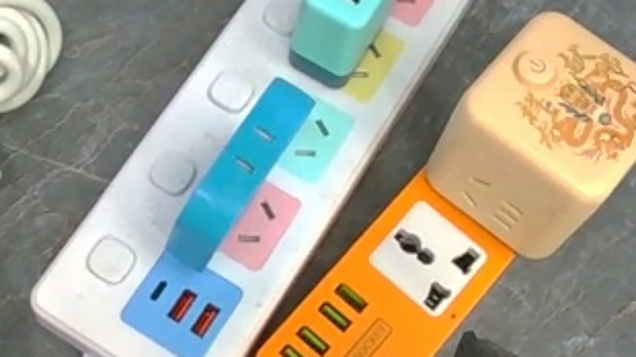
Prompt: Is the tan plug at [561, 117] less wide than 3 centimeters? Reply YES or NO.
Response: NO

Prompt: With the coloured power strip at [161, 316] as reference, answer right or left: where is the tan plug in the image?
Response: right

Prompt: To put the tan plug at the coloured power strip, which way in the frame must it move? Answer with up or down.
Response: down

